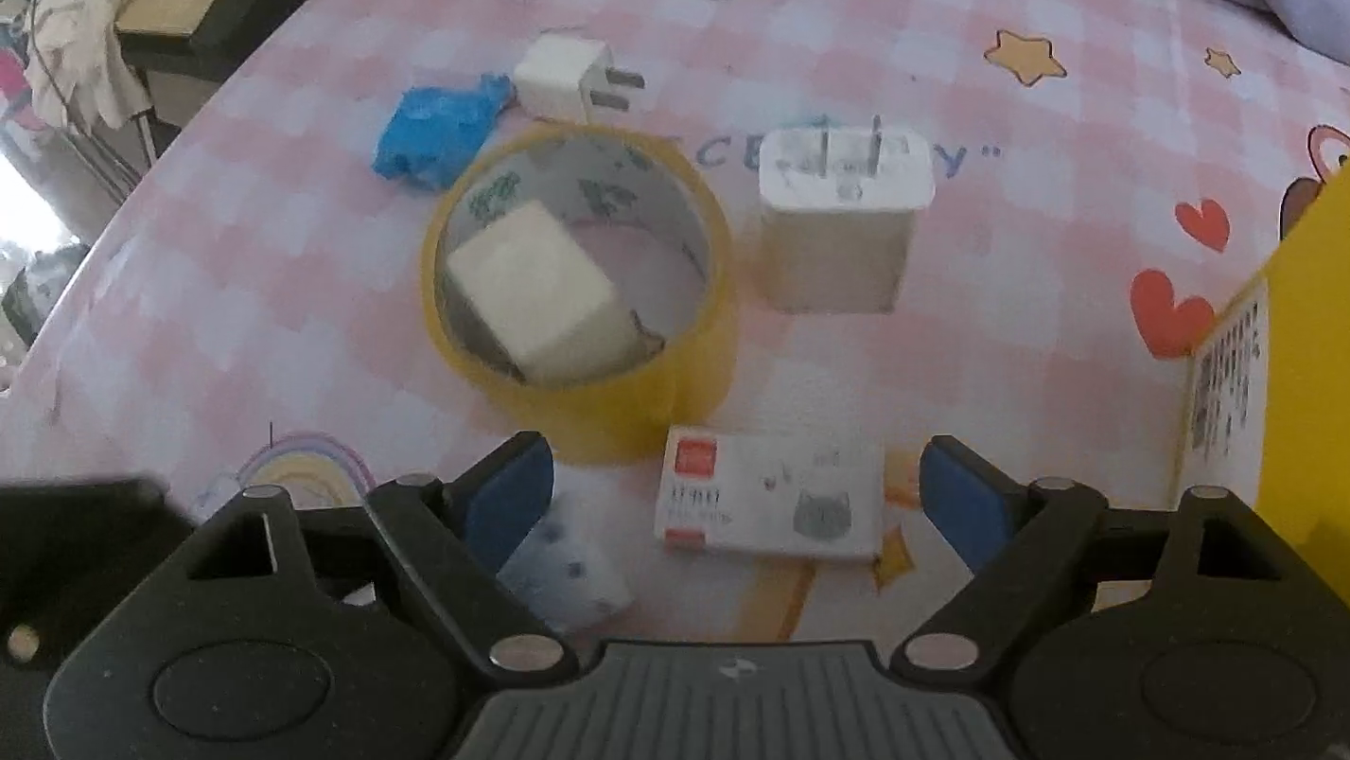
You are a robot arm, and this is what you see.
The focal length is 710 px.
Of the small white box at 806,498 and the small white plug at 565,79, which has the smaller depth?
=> small white box
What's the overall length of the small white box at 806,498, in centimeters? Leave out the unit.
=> 5.8
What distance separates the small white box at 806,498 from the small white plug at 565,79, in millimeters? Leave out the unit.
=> 167
